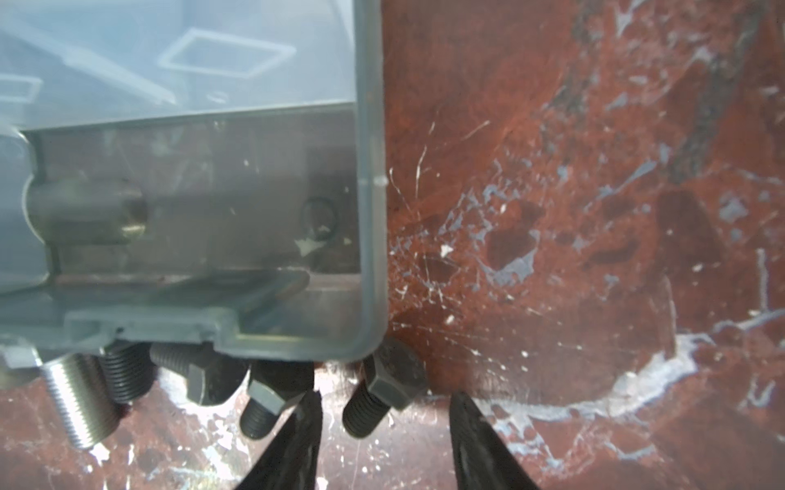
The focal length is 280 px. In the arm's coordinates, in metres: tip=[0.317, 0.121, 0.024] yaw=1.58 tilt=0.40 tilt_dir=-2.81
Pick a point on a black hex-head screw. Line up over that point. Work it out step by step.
Black hex-head screw: pixel (393, 368)
Where the gripper would land: (380, 402)
Error right in the image ≈ 0.005 m
Error up in the image ≈ 0.012 m
Image right, in the arm's axes = (cos(yaw), sin(yaw)) = (cos(1.58), sin(1.58)) = (-0.009, 1.000)
Image up, in the arm's axes = (-sin(yaw), cos(yaw)) = (-1.000, -0.009)
Move = error right * image right + error up * image up = 0.005 * (-0.009, 1.000) + 0.012 * (-1.000, -0.009) = (-0.012, 0.005) m
Target = tip + move = (0.317, 0.121) + (-0.012, 0.005) = (0.305, 0.126) m
Length of the move = sqrt((-0.012)^2 + 0.005^2) = 0.013 m
Lined up before the move (within 0.02 m)? 0.013 < 0.02, so yes
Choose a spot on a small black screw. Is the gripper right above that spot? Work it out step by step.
Small black screw: pixel (366, 409)
Where the gripper would land: (380, 402)
Error right in the image ≈ -0.005 m
Error up in the image ≈ -0.004 m
Image right, in the arm's axes = (cos(yaw), sin(yaw)) = (cos(1.58), sin(1.58)) = (-0.009, 1.000)
Image up, in the arm's axes = (-sin(yaw), cos(yaw)) = (-1.000, -0.009)
Move = error right * image right + error up * image up = -0.005 * (-0.009, 1.000) + (-0.004) * (-1.000, -0.009) = (0.004, -0.005) m
Target = tip + move = (0.317, 0.121) + (0.004, -0.005) = (0.321, 0.116) m
Length of the move = sqrt(0.004^2 + (-0.005)^2) = 0.006 m
Lined up (within 0.02 m)? 0.006 < 0.02, so yes
